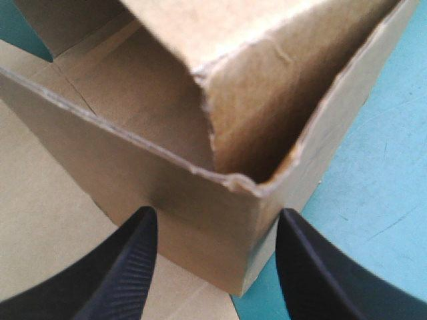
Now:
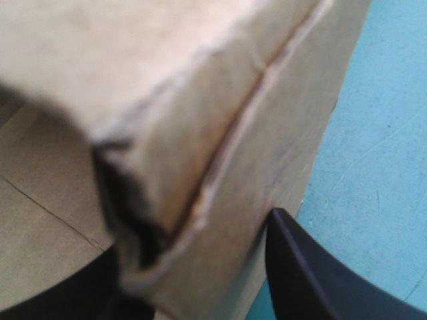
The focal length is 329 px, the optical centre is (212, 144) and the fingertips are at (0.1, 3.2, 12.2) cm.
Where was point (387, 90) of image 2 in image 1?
[418, 63]
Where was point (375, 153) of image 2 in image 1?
[392, 113]
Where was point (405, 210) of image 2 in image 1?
[407, 162]
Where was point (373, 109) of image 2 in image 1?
[401, 76]
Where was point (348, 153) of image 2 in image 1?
[369, 109]
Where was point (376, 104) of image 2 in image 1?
[404, 73]
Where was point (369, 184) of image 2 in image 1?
[380, 136]
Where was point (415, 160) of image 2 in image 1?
[425, 124]
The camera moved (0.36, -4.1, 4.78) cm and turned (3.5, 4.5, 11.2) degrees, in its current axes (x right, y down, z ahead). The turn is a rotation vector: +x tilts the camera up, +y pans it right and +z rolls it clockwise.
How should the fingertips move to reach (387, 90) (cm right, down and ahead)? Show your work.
Match in image 1: (418, 63)
Lens distortion: small
Corrected for the turn = (418, 63) rotated by (-3.5, -4.5, -11.2) degrees = (365, 53)
Disparity in y = 53 - 90 = -37 px
Pixels from centre = 53 - 144 = -91 px
Depth = (focal length · move down - pixels from centre · move ahead) / disparity = (329 · (-4.1) - (-91) · 4.78) / (-37) = (-1348.9 - (-434.98)) / (-37) = -913.92 / (-37) = 24.7 cm
Right of the camera = (x - centre x) · depth / focal length = (387 - 212) · 24.7 / 329 = 13.1 cm
Down from the camera = (y - centre y) · depth / focal length = (90 - 144) · 24.7 / 329 = -4.1 cm
From the fingertips = (right, down, depth) - fingertips = (13.1, -4.1, 24.7) - (0.1, 3.2, 12.2) = (13.0, -7.3, 12.5) cm
Between the fingers? no
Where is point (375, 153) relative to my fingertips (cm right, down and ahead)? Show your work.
Match in image 1: (392, 113)
Lens distortion: small
Corrected for the turn = (392, 113) rotated by (-3.5, -4.5, -11.2) degrees = (352, 103)
Disparity in y = 103 - 153 = -50 px
Pixels from centre = 103 - 144 = -41 px
Depth = (focal length · move down - pixels from centre · move ahead) / disparity = (329 · (-4.1) - (-41) · 4.78) / (-50) = (-1348.9 - (-195.98)) / (-50) = -1152.92 / (-50) = 23.1 cm
Right of the camera ≈ 11.2 cm
Down from the camera ≈ 0.6 cm
From the fingertips = (right, down, depth) - fingertips = (11.2, 0.6, 23.1) - (0.1, 3.2, 12.2) = (11.1, -2.6, 10.9) cm
Between the fingers? no
